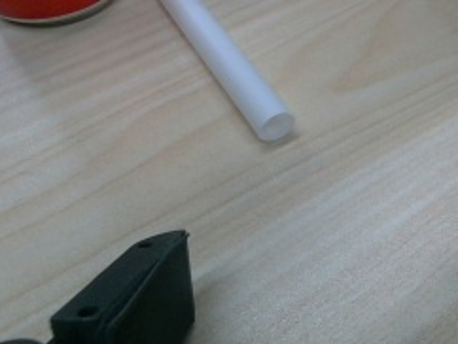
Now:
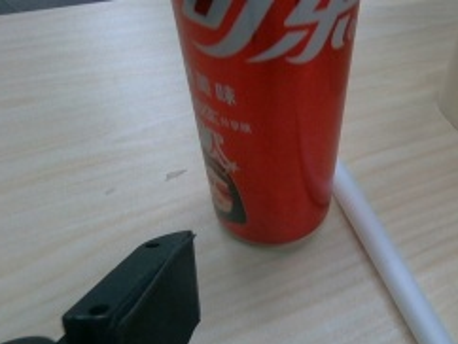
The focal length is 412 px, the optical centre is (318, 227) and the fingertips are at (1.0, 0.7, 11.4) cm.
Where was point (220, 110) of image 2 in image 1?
out of view
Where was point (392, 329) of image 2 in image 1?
[196, 82]
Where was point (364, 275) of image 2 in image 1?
[167, 38]
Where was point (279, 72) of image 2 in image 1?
out of view
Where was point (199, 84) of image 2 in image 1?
out of view
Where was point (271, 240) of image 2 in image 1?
[50, 14]
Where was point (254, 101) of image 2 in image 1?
out of view
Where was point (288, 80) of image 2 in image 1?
out of view
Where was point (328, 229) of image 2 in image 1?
[128, 3]
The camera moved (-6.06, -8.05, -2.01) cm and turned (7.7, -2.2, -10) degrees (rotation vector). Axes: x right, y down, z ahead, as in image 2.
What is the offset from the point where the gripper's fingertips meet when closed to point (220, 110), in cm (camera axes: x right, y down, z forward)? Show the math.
In image 1: out of view, so can't triangulate
Estimated depth ~ 13.0 cm
Right of the camera = (x - centre x) * depth / focal length = (220 - 318) * 13.0 / 412 = -3.1 cm
Down from the camera = (y - centre y) * depth / focal length = (110 - 227) * 13.0 / 412 = -3.7 cm
From the fingertips = (right, down, depth) - fingertips = (-3.1, -3.7, 13.0) - (1.0, 0.7, 11.4) = (-4.1, -4.4, 1.6) cm
If I closed now, would that point be between the fingertips? no
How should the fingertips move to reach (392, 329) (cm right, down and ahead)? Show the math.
In image 1: (196, 82)
Lens distortion: small
Corrected for the turn = (196, 82) rotated by (-7.7, 2.2, 10) degrees = (238, 126)
Shift in y = 126 - 329 = -203 px
Pixels from centre = 126 - 227 = -101 px
Depth = (focal length * move down - pixels from centre * move ahead) / shift = (412 * (-8.05) - (-101) * (-2.01)) / (-203) = (-3316.6 - 203.01) / (-203) = -3519.61 / (-203) = 17.3 cm
Right of the camera = (x - centre x) * depth / focal length = (392 - 318) * 17.3 / 412 = 3.1 cm
Down from the camera = (y - centre y) * depth / focal length = (329 - 227) * 17.3 / 412 = 4.3 cm
From the fingertips = (right, down, depth) - fingertips = (3.1, 4.3, 17.3) - (1.0, 0.7, 11.4) = (2.1, 3.6, 5.9) cm
If I closed now, would that point be between the fingertips? no
